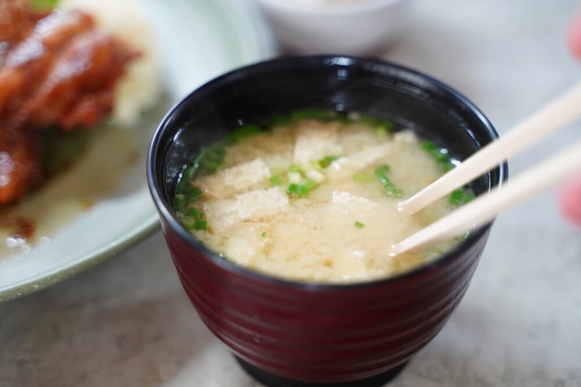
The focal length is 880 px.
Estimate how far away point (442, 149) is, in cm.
32.0
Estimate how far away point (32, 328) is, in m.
0.318
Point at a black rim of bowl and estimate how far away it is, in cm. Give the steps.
Pixel: (280, 281)
Edge pixels: (150, 182), (498, 185)
Size in the image = √((498 - 150)² + (185 - 182)²) = 348 px
Real size ≈ 10.2 cm
Distance = focal length × real size / size in the image = 880 × 10.2 / 348 = 25.8 cm
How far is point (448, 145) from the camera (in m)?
0.315
